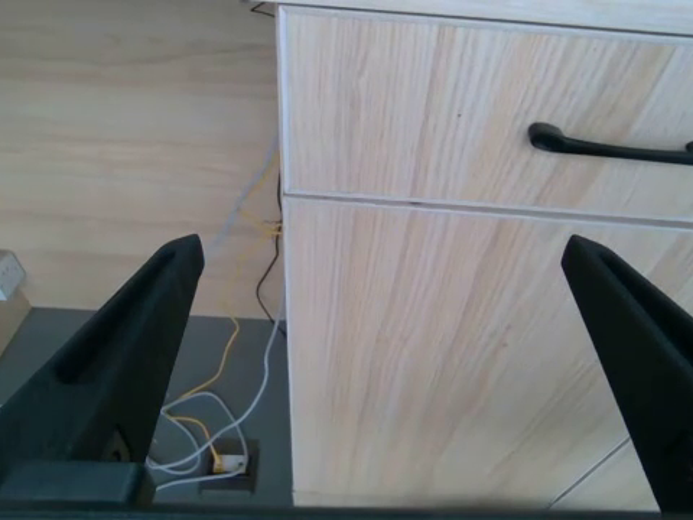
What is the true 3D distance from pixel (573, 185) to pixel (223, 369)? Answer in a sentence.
Pixel (573, 185) and pixel (223, 369) sit about 97.6 centimetres from each other.
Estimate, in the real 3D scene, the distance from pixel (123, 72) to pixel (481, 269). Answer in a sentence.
The segment joining pixel (123, 72) and pixel (481, 269) has a length of 69.1 centimetres.
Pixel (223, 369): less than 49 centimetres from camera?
No
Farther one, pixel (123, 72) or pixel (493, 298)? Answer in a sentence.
Between pixel (123, 72) and pixel (493, 298), the object deeper in the scene is pixel (123, 72).
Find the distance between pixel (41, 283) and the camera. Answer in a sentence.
In camera coordinates, pixel (41, 283) has a depth of 118.4 centimetres.
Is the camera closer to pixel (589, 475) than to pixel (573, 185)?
No
